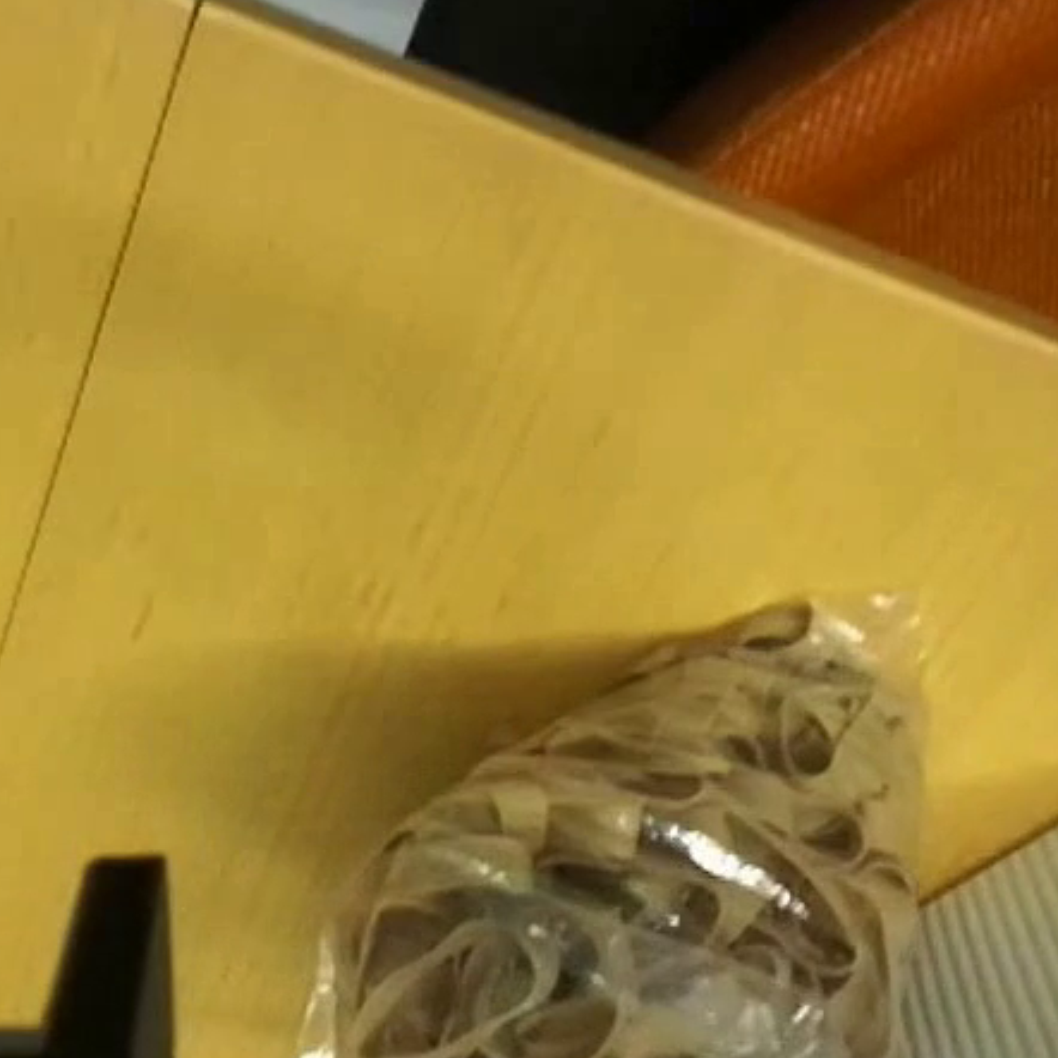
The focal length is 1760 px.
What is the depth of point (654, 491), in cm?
50.4
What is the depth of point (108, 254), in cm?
48.8
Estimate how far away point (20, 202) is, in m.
0.483
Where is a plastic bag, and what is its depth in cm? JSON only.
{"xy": [604, 982], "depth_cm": 40.0}
